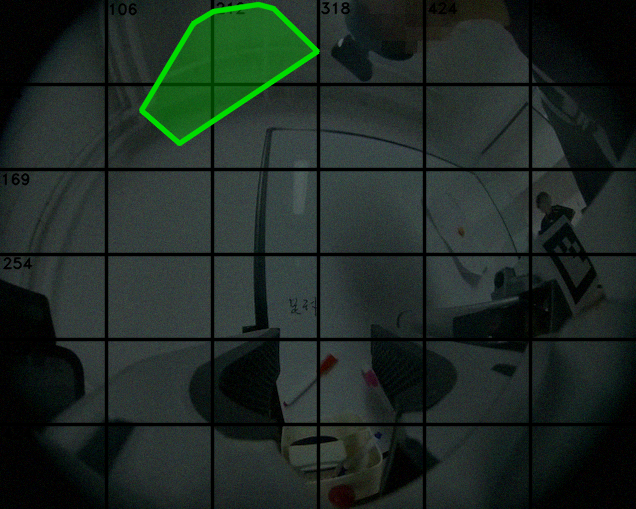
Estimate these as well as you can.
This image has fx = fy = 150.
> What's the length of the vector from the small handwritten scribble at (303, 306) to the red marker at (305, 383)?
That's roughly 0.12m.
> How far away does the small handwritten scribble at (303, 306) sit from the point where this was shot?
0.23m, roughly.
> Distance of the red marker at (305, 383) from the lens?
It's about 0.19m away.
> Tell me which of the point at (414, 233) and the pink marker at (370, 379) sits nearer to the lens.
That's the pink marker at (370, 379).
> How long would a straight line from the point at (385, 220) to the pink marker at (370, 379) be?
About 0.32m.
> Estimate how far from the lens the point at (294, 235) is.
Roughly 0.27m from the viewpoint.
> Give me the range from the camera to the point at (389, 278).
Somewhere near 0.28m.
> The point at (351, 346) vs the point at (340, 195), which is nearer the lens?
The point at (351, 346) is nearer the lens.
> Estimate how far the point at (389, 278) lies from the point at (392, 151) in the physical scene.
I'd say 0.48m.
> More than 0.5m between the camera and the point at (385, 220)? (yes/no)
No.
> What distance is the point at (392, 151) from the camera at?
It's about 0.46m away.
